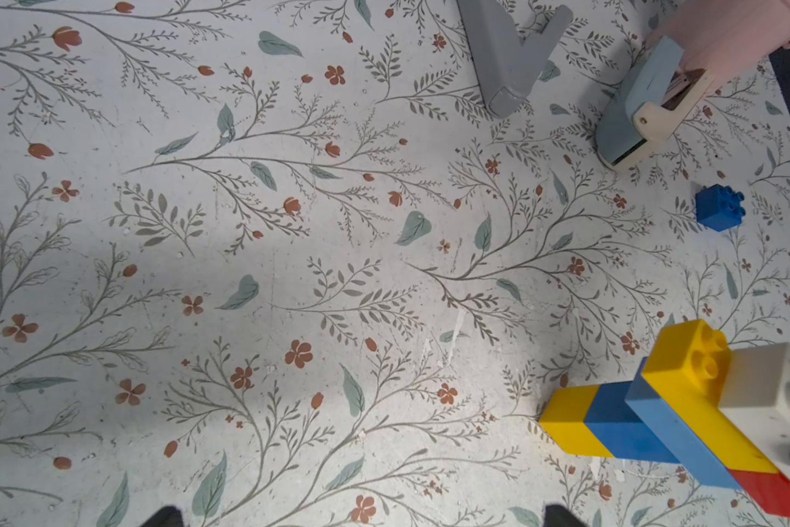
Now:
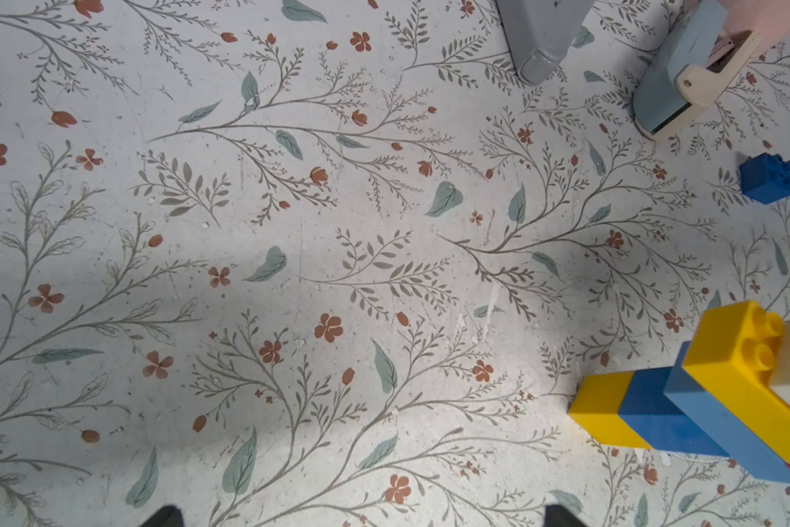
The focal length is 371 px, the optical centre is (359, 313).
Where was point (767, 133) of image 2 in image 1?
[721, 164]
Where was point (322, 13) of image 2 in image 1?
[298, 47]
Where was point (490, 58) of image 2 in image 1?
[460, 91]
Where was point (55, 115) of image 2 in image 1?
[32, 147]
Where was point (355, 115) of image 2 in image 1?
[329, 147]
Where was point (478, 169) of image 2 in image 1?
[446, 199]
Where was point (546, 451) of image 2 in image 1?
[507, 470]
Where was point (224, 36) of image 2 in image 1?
[200, 69]
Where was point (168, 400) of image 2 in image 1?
[140, 426]
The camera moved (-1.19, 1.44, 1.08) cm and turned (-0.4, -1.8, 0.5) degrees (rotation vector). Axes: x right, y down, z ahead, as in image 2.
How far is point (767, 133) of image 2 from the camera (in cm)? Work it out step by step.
Match in image 1: (721, 164)
Lens distortion: small, but non-square pixels can throw off triangulation
Estimated depth ≈ 38.2 cm
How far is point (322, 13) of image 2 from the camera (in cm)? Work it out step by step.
Match in image 1: (298, 47)
Lens distortion: small, but non-square pixels can throw off triangulation
Estimated depth ≈ 26.7 cm
